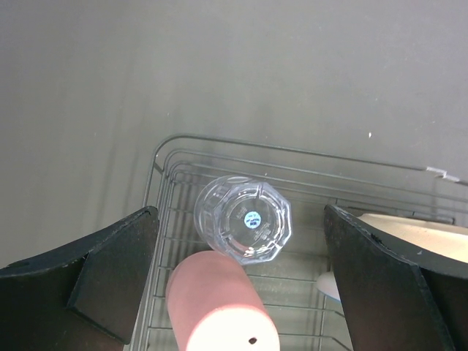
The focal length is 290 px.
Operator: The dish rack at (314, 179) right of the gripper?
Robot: yes
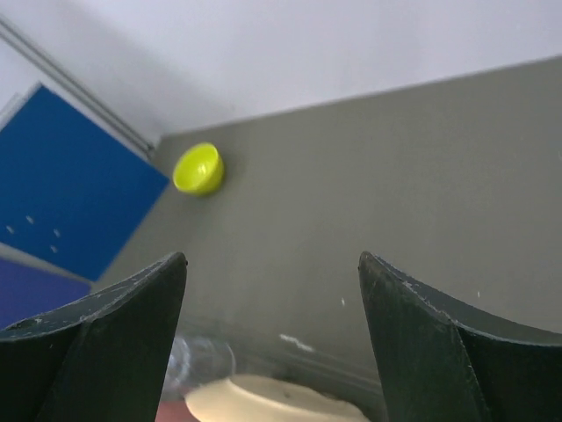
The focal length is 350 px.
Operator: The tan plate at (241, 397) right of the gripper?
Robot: no
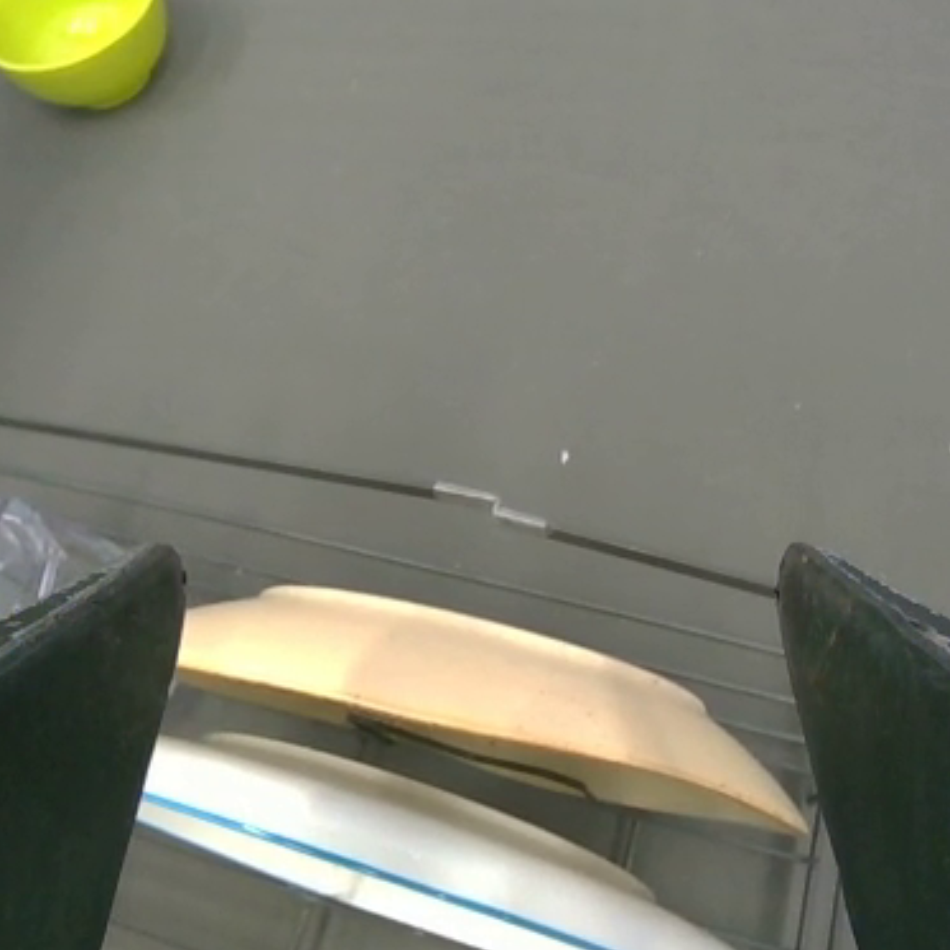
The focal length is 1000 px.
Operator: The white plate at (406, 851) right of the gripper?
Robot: no
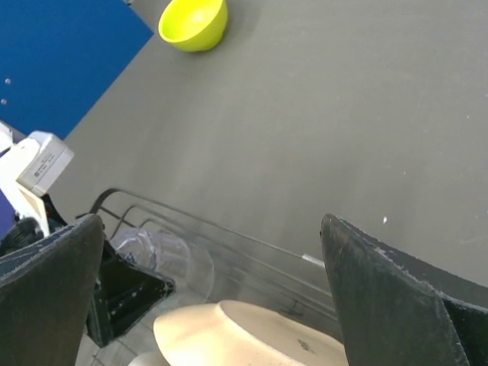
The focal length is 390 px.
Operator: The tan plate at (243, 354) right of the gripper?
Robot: yes
